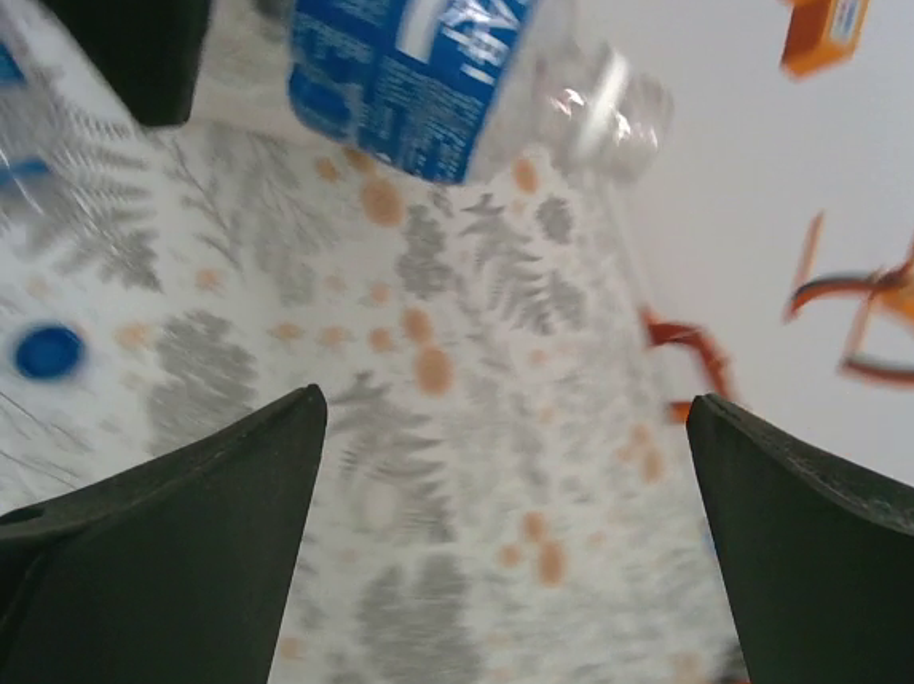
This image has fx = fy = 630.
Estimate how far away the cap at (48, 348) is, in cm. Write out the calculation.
Real size: about 3.1 cm
Endpoints: (48, 322), (48, 380)
Apparent size = 380 - 322 = 58 px
Depth = focal length * real size / apparent size = 630 * 3.1 / 58 = 33.7 cm
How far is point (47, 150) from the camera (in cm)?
35.5
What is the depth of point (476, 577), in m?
0.516
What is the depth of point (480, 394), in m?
0.560
